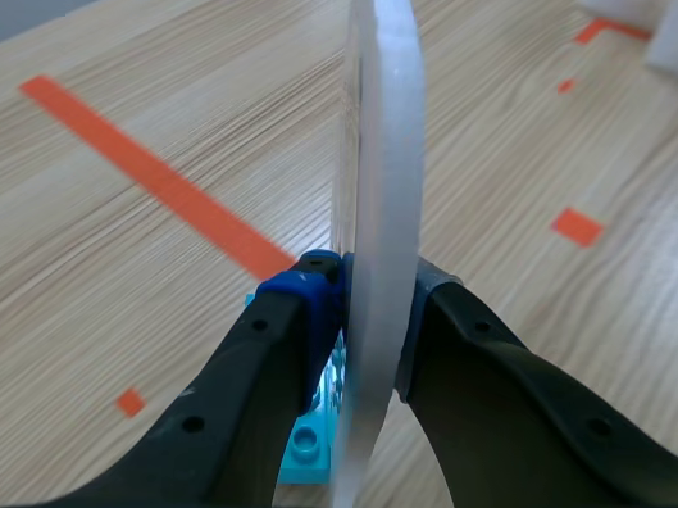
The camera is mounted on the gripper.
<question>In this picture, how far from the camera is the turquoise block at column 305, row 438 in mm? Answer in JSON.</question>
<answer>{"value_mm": 184}</answer>
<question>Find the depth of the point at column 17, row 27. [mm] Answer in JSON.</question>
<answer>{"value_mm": 979}</answer>
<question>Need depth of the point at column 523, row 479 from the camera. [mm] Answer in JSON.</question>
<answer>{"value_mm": 94}</answer>
